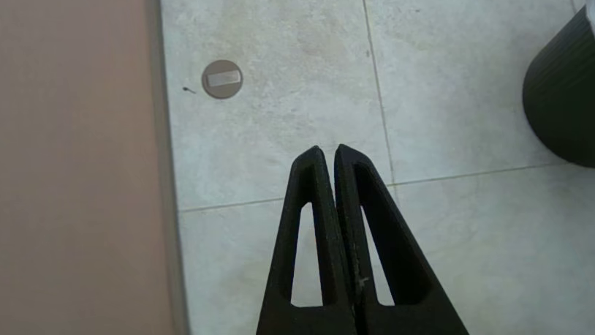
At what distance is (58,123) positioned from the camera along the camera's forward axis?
362mm

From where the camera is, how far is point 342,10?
2.328 ft

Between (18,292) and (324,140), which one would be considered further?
(324,140)

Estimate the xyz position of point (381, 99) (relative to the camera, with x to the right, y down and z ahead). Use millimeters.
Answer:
(119, -97, 681)

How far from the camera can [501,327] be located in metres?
0.616

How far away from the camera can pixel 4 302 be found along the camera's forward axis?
0.913 ft

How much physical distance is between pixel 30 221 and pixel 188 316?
1.154 feet

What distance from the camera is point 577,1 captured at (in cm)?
70.5

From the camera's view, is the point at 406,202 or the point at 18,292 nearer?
the point at 18,292

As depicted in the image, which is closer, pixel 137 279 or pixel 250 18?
pixel 137 279

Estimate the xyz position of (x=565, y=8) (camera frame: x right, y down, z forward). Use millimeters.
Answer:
(393, -234, 701)

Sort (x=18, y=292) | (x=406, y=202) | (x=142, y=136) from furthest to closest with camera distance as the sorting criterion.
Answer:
1. (x=406, y=202)
2. (x=142, y=136)
3. (x=18, y=292)

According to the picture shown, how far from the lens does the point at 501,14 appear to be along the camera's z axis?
704 millimetres

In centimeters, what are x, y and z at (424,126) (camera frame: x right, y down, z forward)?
(17.9, -5.8, 67.2)

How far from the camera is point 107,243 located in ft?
1.385

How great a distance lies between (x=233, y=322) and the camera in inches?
24.49

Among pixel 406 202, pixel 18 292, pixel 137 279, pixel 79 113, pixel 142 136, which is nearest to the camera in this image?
pixel 18 292

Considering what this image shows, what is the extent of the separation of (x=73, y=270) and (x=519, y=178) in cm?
56.6

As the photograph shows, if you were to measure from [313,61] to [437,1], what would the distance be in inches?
8.18

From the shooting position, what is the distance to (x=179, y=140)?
0.663 meters

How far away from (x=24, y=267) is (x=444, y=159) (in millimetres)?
531

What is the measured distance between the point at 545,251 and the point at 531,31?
31.9 centimetres

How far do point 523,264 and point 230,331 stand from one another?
40.3 cm
